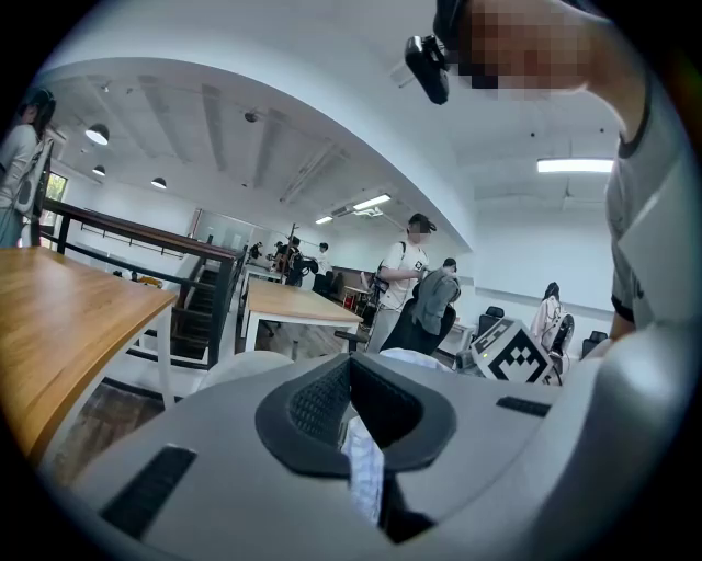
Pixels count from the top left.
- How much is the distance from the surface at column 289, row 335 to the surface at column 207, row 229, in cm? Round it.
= 705
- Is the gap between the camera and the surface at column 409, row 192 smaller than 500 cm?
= Yes
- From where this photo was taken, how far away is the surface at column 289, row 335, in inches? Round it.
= 92
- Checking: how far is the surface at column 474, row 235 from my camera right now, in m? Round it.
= 3.27
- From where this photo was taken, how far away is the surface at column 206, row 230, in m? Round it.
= 5.80
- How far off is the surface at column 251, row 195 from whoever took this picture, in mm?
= 6243
